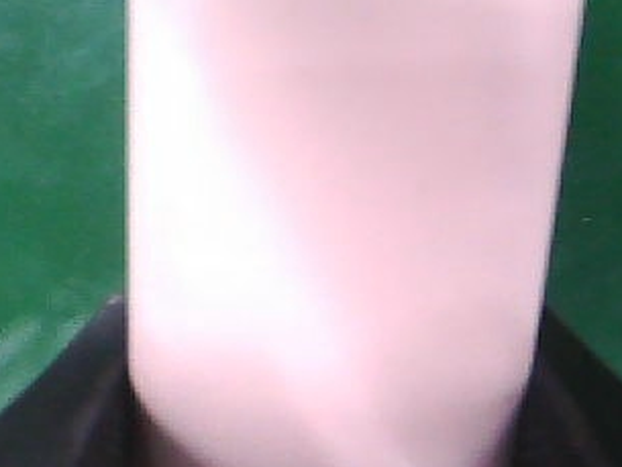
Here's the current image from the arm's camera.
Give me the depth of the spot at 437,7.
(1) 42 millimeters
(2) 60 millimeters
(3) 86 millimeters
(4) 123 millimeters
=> (3) 86 millimeters
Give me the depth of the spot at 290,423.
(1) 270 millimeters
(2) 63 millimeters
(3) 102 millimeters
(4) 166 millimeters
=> (3) 102 millimeters
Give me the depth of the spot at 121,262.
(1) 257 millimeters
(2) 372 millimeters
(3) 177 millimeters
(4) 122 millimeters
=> (1) 257 millimeters
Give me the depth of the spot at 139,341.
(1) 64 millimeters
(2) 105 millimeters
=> (2) 105 millimeters
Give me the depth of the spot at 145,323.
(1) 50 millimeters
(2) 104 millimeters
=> (2) 104 millimeters
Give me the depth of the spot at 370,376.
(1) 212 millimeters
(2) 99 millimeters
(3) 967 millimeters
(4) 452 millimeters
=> (2) 99 millimeters
